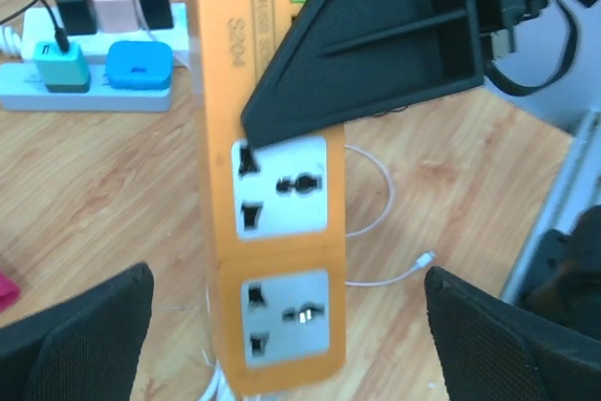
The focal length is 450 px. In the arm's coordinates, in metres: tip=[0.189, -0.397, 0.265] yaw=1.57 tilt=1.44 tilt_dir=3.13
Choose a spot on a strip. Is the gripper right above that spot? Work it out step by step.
Strip: at (278, 201)
Where the gripper would land: (281, 298)
Error right in the picture ≈ -0.004 m
Error up in the picture ≈ 0.027 m
Picture right, in the arm's axes = (cos(yaw), sin(yaw)) = (cos(1.57), sin(1.57)) = (0.001, 1.000)
Picture up, in the arm's axes = (-sin(yaw), cos(yaw)) = (-1.000, 0.001)
Move = error right × picture right + error up × picture up = -0.004 × (0.001, 1.000) + 0.027 × (-1.000, 0.001) = (-0.027, -0.004) m
Target = tip + move = (0.189, -0.397) + (-0.027, -0.004) = (0.162, -0.401) m
Distance to move = √((-0.027)² + (-0.004)²) = 0.027 m
Lined up (within 0.02 m)? 0.027 ≥ 0.02, so no
